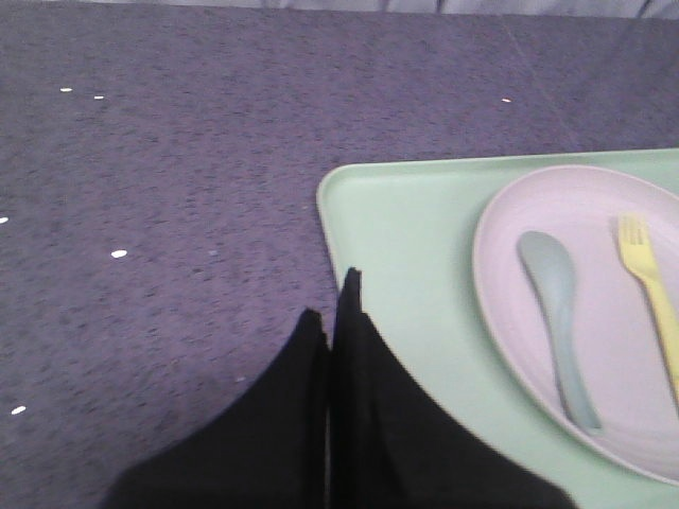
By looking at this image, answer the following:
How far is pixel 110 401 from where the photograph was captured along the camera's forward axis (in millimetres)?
279

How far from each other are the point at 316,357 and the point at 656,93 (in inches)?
21.85

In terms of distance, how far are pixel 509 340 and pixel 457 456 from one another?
0.282 m

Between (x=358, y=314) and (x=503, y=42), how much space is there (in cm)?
49.0

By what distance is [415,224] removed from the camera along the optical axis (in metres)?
0.374

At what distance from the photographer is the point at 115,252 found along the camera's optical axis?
32.5 centimetres

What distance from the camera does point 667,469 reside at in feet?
0.999

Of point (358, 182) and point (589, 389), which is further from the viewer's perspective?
point (358, 182)

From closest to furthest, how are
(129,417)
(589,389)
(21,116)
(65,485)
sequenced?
(65,485), (129,417), (589,389), (21,116)

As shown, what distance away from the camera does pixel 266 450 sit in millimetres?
65

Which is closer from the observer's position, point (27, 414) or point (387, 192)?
point (27, 414)

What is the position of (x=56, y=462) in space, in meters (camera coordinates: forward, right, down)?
(0.259, -0.140, 0.115)

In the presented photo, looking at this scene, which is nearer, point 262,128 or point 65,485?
point 65,485

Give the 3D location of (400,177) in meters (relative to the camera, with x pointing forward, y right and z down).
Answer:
(0.395, 0.046, -0.041)

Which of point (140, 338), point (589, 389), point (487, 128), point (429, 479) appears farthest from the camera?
point (487, 128)

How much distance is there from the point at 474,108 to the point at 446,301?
201 mm

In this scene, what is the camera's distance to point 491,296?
343 mm

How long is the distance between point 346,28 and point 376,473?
1.581 ft

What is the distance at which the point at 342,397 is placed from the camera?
3.96 inches

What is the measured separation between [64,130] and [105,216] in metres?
0.081

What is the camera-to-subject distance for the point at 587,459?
0.996 feet

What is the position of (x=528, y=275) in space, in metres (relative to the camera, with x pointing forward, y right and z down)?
(0.355, 0.128, 0.030)

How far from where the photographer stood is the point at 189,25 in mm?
455
